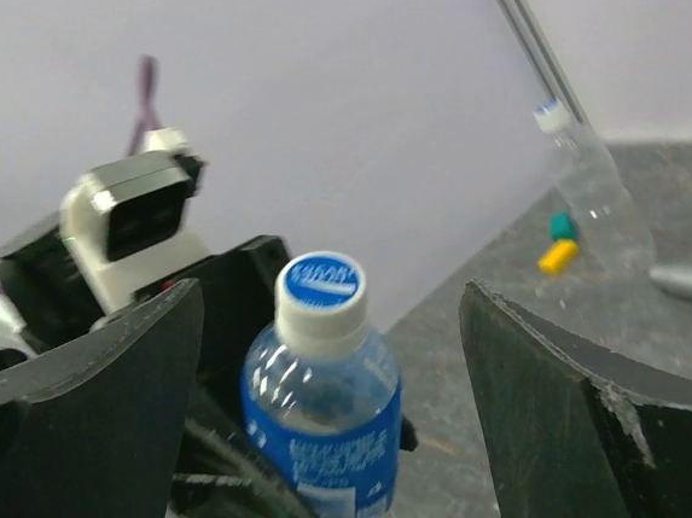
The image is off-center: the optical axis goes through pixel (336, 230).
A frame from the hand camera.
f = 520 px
With the camera at the origin and axes x right, y down, z forward, what are the coordinates of the bottle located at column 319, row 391 in centimetres?
(-0.6, 5.5, 17.8)
